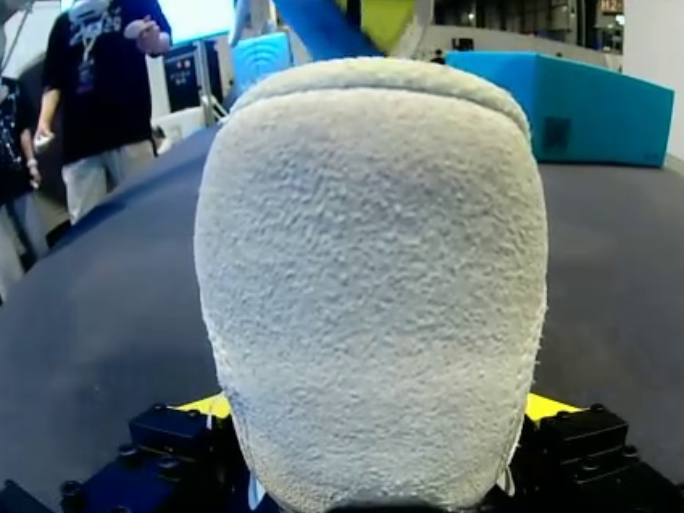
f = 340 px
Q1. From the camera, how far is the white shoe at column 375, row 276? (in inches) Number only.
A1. 2.0

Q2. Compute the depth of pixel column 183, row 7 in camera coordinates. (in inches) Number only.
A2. 52.8

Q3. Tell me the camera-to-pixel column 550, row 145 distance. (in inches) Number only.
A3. 14.1

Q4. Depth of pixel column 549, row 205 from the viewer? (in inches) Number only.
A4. 10.6

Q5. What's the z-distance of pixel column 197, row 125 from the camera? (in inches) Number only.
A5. 148.7

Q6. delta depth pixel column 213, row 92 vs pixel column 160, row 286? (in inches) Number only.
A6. 145.6

